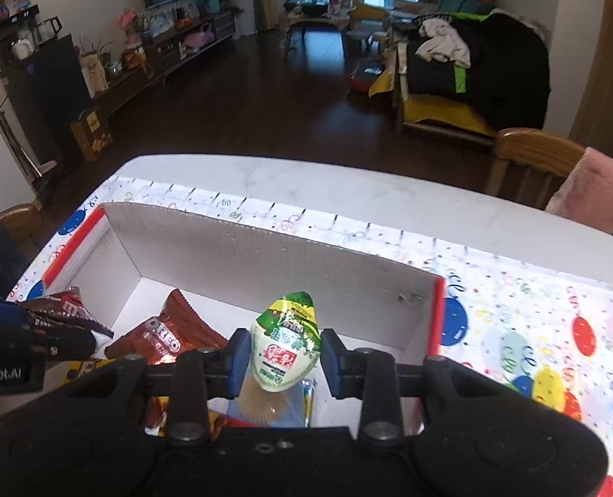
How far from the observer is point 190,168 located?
1.476 feet

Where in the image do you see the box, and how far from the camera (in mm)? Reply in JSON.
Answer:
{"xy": [249, 250], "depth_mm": 236}

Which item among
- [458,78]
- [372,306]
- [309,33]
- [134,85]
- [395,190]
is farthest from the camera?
[309,33]

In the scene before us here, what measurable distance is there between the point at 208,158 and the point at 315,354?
0.398 meters

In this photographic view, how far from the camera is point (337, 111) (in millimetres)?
2053

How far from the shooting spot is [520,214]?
0.375 m

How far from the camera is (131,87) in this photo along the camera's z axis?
2.148 metres

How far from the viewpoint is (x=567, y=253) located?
1.079 feet

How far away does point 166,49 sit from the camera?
2.473 metres

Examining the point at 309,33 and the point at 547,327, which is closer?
the point at 547,327

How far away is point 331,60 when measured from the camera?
2.791 m

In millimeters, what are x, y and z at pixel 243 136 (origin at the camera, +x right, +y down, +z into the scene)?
(-371, -673, 1881)

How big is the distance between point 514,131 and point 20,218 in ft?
2.962

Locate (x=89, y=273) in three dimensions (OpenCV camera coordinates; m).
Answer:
(-0.189, 0.020, 0.244)

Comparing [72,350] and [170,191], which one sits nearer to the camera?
[72,350]

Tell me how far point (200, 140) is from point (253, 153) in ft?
1.350

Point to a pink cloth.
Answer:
(590, 184)

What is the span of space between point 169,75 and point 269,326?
342.6cm

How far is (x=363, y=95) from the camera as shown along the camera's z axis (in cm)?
222.5
